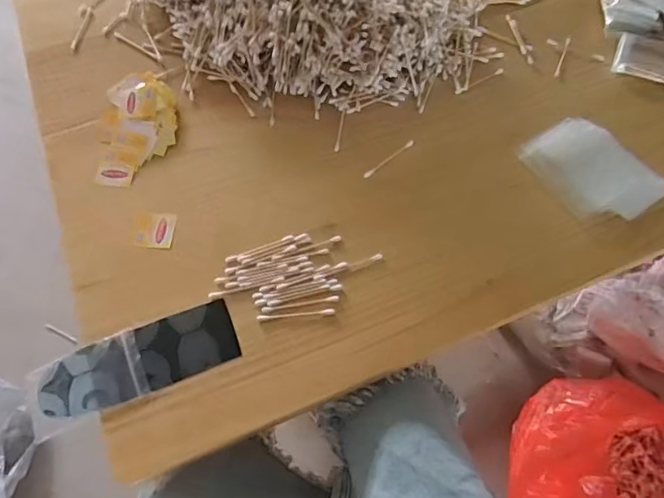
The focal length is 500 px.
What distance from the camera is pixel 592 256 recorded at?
1.675 feet

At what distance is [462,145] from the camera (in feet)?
1.833

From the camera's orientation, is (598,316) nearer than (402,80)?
No

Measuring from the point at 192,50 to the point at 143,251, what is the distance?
259mm

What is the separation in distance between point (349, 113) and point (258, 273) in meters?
0.222

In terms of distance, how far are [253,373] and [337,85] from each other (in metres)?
0.335

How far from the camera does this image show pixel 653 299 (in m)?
0.913

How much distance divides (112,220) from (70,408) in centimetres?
18.8

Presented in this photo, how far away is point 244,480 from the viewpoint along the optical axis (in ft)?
1.651

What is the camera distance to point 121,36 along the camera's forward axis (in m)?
0.640

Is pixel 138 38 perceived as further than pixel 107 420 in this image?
Yes

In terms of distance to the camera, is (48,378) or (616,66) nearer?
(48,378)

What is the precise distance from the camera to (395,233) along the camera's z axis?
0.516m

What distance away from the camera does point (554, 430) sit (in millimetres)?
818

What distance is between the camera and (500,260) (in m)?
0.501

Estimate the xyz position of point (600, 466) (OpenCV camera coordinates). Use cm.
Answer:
(34.5, 28.0, 64.6)

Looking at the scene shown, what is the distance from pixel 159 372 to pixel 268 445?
6.05 inches

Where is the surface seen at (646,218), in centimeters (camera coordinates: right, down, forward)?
(32.5, -3.2, 51.9)

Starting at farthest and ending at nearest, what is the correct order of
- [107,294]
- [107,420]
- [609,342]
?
[609,342], [107,294], [107,420]

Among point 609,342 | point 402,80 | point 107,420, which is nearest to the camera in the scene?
point 107,420

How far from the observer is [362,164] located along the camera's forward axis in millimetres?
552

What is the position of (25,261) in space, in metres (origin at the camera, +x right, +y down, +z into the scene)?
(-0.695, 0.029, 1.139)

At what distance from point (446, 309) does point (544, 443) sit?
473 millimetres
